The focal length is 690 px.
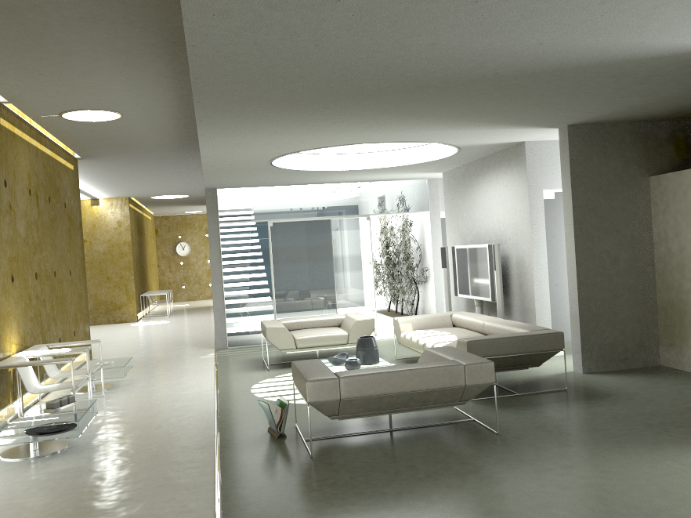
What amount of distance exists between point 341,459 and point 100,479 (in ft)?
5.61

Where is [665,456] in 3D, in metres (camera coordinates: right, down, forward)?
(2.13, 1.31, 4.58)

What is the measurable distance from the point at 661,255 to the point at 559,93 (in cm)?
274

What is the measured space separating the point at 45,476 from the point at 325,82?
3520 mm

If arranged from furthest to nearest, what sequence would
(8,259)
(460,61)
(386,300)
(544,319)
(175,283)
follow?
1. (175,283)
2. (386,300)
3. (544,319)
4. (8,259)
5. (460,61)

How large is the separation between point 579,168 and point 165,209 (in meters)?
18.2

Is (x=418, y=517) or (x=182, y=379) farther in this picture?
(x=182, y=379)

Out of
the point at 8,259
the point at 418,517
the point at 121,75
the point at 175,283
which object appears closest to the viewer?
the point at 418,517

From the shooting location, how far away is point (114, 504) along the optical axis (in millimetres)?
4410

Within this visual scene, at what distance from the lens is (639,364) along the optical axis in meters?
7.64

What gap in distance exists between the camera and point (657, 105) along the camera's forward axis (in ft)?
21.8

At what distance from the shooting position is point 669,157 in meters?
7.71

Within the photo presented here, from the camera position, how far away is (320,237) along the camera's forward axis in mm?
12017

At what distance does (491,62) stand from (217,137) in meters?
3.14

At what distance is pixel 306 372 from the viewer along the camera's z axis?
5412 mm

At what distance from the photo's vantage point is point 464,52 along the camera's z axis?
437 cm

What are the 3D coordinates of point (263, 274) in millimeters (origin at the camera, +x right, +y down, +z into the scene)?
(-1397, 267, 11876)

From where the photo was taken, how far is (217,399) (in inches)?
295

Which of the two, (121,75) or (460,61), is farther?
(121,75)

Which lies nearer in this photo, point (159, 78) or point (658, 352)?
point (159, 78)

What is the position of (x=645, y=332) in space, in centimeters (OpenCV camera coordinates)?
(332, 82, 765)

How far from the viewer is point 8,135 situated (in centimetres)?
760

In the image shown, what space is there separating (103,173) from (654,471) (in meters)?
11.6
